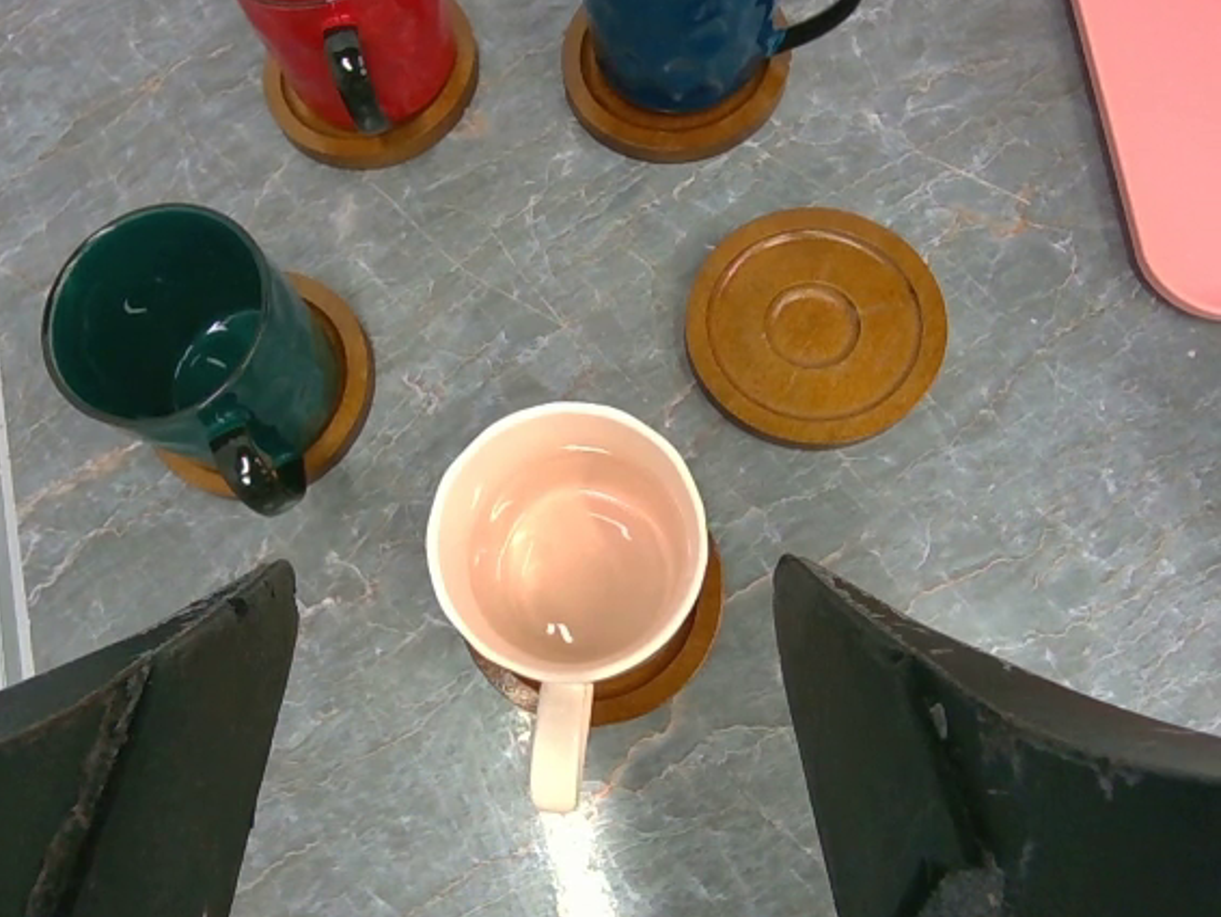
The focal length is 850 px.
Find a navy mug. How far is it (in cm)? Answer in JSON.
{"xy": [682, 22], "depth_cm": 33.7}
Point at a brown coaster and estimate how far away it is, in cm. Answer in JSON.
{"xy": [816, 331], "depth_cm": 36.5}
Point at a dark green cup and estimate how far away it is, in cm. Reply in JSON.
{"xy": [182, 341], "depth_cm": 37.7}
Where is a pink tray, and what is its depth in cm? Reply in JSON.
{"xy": [1146, 7], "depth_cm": 38.8}
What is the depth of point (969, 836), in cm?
8.1
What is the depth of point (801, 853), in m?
0.321
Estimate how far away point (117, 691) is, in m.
0.089
